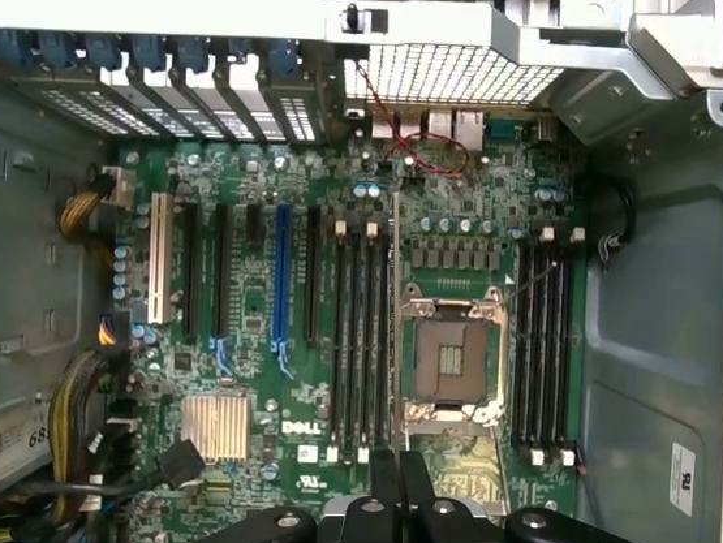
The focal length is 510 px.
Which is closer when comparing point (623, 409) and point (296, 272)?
point (623, 409)

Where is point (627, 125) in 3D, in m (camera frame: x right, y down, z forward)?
(0.134, -0.074, 0.259)

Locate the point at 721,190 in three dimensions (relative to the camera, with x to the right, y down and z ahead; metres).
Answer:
(0.155, -0.035, 0.221)

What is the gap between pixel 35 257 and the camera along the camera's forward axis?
272 millimetres

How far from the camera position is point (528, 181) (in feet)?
1.155

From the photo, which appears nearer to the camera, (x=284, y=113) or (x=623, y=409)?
(x=284, y=113)

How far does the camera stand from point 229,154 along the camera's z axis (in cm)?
34.9

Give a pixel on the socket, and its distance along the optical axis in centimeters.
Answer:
[451,353], 35.0 centimeters

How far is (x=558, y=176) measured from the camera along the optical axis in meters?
0.352

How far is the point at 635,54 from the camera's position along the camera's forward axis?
21.5 cm

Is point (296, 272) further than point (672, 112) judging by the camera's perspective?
Yes

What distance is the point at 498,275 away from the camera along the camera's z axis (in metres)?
0.351

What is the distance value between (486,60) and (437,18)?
0.198 ft

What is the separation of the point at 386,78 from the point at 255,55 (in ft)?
0.243

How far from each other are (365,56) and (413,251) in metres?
0.151

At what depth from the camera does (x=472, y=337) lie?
0.351 metres

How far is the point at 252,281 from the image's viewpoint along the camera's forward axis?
349 millimetres

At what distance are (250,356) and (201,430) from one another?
0.193 feet
